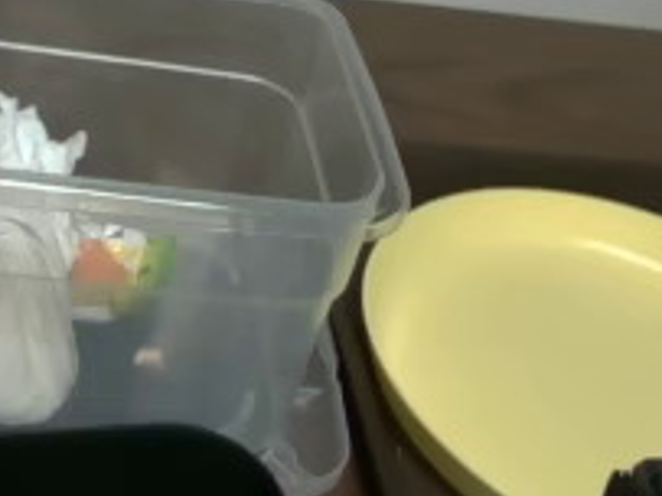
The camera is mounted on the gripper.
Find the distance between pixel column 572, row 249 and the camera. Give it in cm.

44.4 centimetres

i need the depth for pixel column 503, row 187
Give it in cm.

44.0 centimetres

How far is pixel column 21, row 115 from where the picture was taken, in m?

0.354 metres

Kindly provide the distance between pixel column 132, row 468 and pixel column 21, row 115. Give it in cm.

14.2 centimetres

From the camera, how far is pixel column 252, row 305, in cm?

27.8 centimetres

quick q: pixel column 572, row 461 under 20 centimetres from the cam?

Nope

